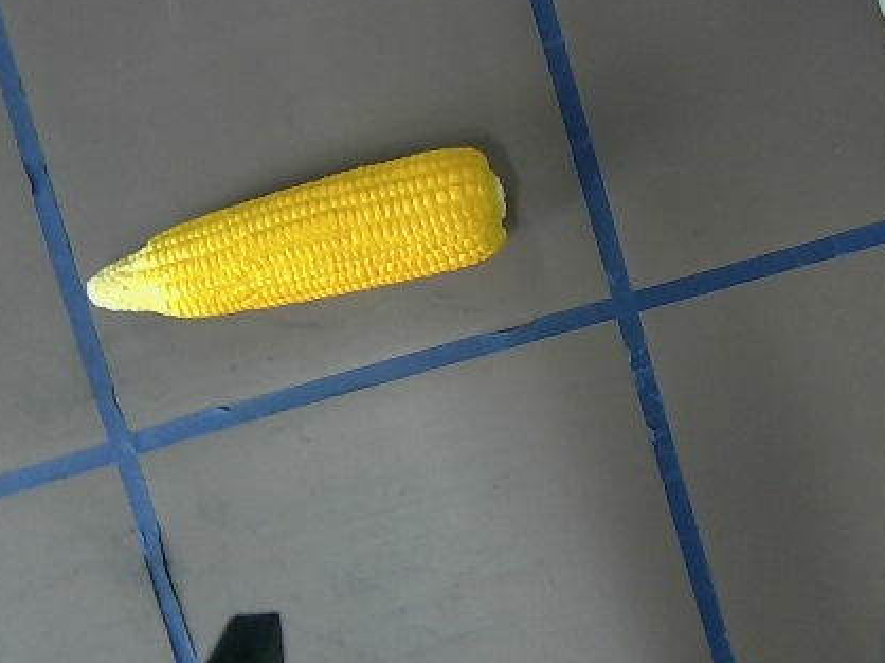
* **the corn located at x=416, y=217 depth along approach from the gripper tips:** 24.5 centimetres
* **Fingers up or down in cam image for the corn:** Up
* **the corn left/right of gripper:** Left
